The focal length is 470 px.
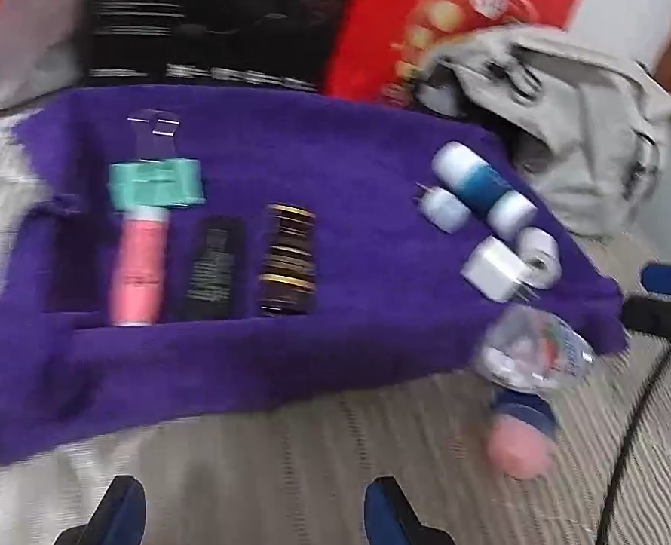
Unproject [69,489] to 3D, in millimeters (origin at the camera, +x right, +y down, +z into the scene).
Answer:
(-90, 72, 126)

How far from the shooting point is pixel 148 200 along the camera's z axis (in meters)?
0.23

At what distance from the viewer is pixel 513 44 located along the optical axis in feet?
1.10

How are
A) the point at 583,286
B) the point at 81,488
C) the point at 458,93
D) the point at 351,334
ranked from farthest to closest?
the point at 458,93 → the point at 583,286 → the point at 351,334 → the point at 81,488

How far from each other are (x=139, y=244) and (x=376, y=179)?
0.19 meters

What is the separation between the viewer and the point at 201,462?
0.498ft

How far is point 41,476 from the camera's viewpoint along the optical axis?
12.5 centimetres

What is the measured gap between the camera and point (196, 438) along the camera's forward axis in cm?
15.8

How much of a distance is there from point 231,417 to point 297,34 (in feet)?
1.07

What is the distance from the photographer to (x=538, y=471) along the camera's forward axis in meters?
0.19

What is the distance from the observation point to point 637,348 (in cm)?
32.3

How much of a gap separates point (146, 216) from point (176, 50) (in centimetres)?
20.4

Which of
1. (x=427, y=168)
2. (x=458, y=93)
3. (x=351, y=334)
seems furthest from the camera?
(x=458, y=93)

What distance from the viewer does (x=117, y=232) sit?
213 millimetres

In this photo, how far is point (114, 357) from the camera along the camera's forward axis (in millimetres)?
135

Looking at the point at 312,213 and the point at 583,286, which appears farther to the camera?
the point at 583,286

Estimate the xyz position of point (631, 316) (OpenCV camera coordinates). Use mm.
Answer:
(149, 13, 197)

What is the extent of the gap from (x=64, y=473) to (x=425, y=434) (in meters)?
0.15

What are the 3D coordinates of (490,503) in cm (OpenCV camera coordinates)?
(7.3, 9.7, 17.9)

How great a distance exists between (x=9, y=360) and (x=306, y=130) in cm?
26.5

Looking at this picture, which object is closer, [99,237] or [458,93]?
[99,237]

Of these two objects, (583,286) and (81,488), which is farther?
(583,286)

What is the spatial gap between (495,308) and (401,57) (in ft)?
0.88
